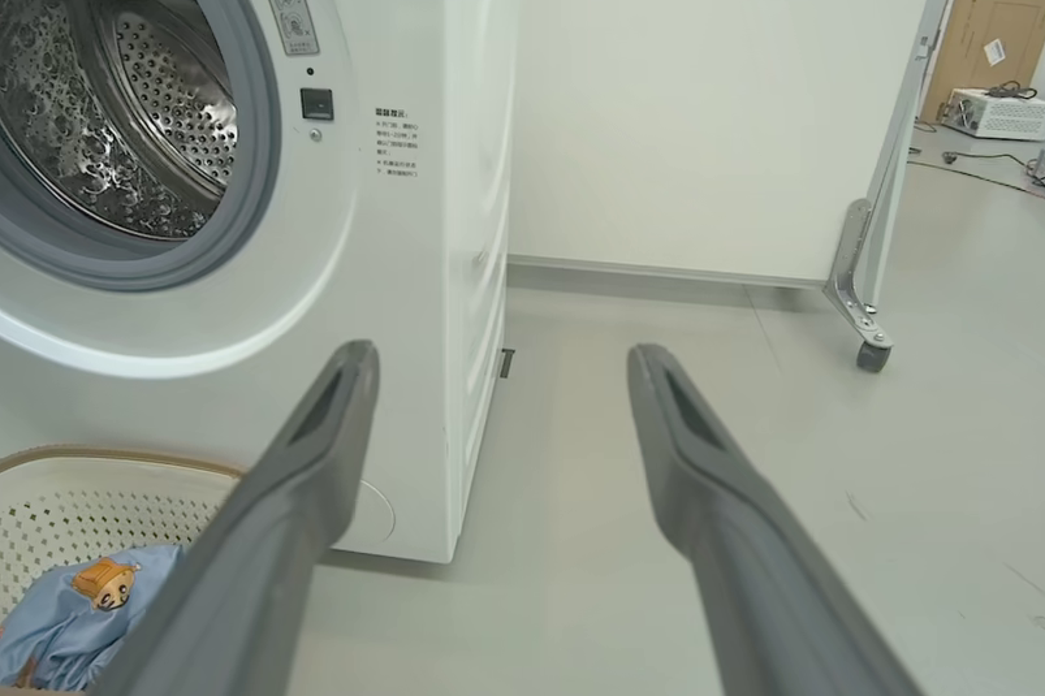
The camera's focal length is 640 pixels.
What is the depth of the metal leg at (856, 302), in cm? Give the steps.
Actual size ≈ 24.6 cm
Edges: (845, 222), (866, 369)
Size in the image = √((866 - 845)² + (369 - 222)²) = 148 px
Depth = focal length · actual size / size in the image = 640 · 24.6 / 148 = 106.4 cm
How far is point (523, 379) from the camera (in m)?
0.954
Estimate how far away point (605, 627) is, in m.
0.600
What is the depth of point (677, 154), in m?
1.010
